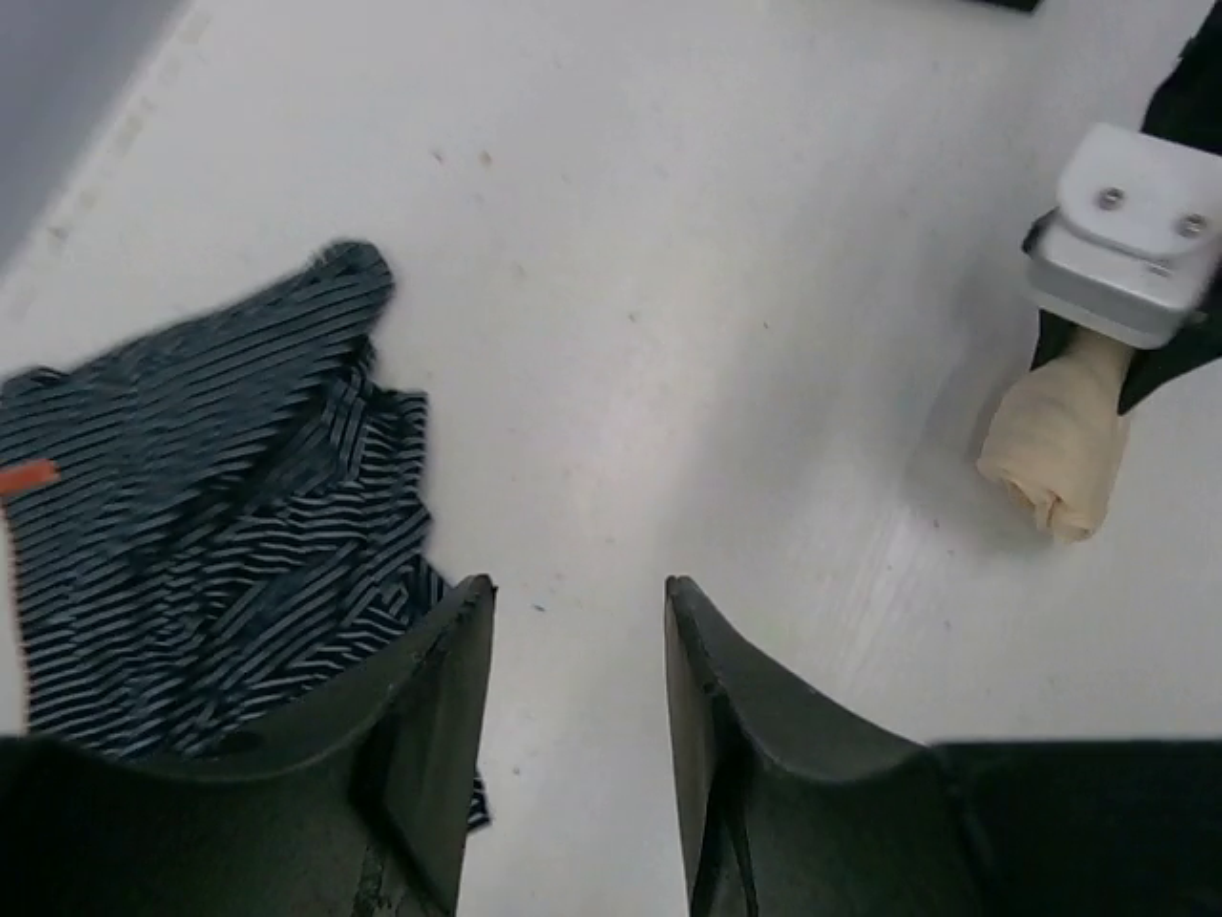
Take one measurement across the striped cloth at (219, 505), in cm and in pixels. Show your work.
Physical size ≈ 21.0 cm
Opposite edges: (13, 530), (420, 481)
Size in the image = √((420 − 13)² + (530 − 481)²) = 410 px
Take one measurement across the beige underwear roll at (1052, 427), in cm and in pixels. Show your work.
Physical size ≈ 5.6 cm
Opposite edges: (999, 410), (1122, 451)
Size in the image = √((1122 − 999)² + (451 − 410)²) = 130 px
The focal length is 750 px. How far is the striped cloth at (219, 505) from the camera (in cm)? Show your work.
Distance = focal length × physical size ÷ size in the image = 750 × 21.0 ÷ 410 = 38.4 cm
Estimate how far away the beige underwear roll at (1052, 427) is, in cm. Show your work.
Distance = focal length × physical size ÷ size in the image = 750 × 5.6 ÷ 130 = 32.3 cm
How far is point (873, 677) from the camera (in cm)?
36.4
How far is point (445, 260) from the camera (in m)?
0.405
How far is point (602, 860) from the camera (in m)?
0.350
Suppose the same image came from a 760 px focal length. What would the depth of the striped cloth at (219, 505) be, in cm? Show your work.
Distance = focal length × physical size ÷ size in the image = 760 × 21.0 ÷ 410 = 38.9 cm
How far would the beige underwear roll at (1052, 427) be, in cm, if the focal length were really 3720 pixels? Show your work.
Distance = focal length × physical size ÷ size in the image = 3720 × 5.6 ÷ 130 = 160.2 cm
